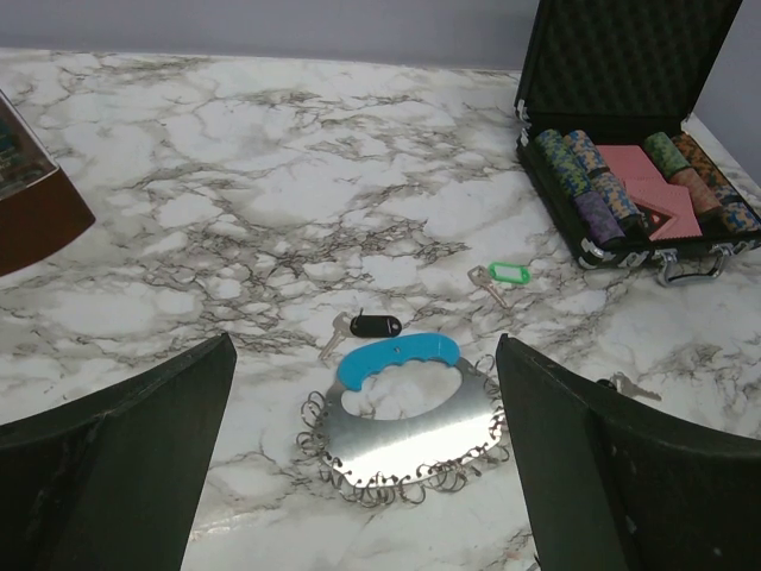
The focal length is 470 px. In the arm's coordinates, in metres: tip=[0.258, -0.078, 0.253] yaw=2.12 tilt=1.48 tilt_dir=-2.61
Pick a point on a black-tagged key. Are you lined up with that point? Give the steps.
Black-tagged key: pixel (365, 326)
Going straight down, the gripper lands at: (302, 497)
Offset right in the image ≈ 0.041 m
Offset up in the image ≈ 0.146 m
Image right, in the arm's axes = (cos(yaw), sin(yaw)) = (cos(2.12), sin(2.12)) = (-0.522, 0.853)
Image up, in the arm's axes = (-sin(yaw), cos(yaw)) = (-0.853, -0.522)
Move = offset right × image right + offset up × image up = 0.041 × (-0.522, 0.853) + 0.146 × (-0.853, -0.522) = (-0.146, -0.041) m
Goal = tip + move = (0.258, -0.078) + (-0.146, -0.041) = (0.112, -0.119) m
Length of the move = √((-0.146)² + (-0.041)²) = 0.152 m
Lined up (within 0.02 m)? 0.152 ≥ 0.02, so no
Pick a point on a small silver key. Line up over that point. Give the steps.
Small silver key: pixel (479, 276)
Going straight down, the gripper lands at: (302, 497)
Offset right in the image ≈ 0.163 m
Offset up in the image ≈ 0.224 m
Image right, in the arm's axes = (cos(yaw), sin(yaw)) = (cos(2.12), sin(2.12)) = (-0.522, 0.853)
Image up, in the arm's axes = (-sin(yaw), cos(yaw)) = (-0.853, -0.522)
Move = offset right × image right + offset up × image up = 0.163 × (-0.522, 0.853) + 0.224 × (-0.853, -0.522) = (-0.276, 0.022) m
Goal = tip + move = (0.258, -0.078) + (-0.276, 0.022) = (-0.018, -0.056) m
Length of the move = √((-0.276)² + 0.022²) = 0.277 m
Lined up before the move (within 0.02 m)? 0.277 ≥ 0.02, so no
